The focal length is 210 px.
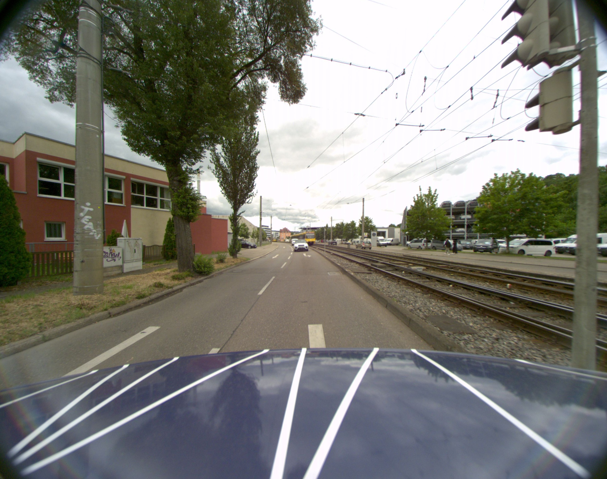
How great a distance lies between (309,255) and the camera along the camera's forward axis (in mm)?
23276

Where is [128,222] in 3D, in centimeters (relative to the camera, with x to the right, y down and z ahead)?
(-1225, -134, 1482)

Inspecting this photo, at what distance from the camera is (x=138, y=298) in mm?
6020

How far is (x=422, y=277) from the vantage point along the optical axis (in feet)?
29.0

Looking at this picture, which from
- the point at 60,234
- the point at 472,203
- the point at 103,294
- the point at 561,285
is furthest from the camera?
the point at 472,203

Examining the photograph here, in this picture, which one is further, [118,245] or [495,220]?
[495,220]

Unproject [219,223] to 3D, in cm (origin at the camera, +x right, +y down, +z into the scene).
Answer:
(-981, -207, 2461)

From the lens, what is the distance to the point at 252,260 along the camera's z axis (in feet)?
58.2

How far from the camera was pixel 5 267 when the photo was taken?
6.27 m

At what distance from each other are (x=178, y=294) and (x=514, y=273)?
1368 cm

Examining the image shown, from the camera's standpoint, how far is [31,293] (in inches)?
260

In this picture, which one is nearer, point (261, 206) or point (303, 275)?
point (303, 275)

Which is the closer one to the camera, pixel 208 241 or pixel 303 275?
pixel 303 275

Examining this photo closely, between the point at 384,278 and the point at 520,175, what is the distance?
73.9 feet

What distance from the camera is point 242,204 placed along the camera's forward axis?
15463mm

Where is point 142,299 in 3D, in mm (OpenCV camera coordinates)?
(-4498, 1607, 5926)

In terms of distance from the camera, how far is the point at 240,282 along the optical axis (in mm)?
8884

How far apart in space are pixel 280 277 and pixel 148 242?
12.5 meters

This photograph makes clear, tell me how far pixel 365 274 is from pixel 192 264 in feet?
24.7

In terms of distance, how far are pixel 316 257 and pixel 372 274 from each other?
9757 mm

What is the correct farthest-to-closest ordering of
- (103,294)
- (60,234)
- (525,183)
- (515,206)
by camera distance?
(515,206), (525,183), (60,234), (103,294)

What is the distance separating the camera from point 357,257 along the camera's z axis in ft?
62.5

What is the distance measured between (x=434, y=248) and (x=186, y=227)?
3745cm
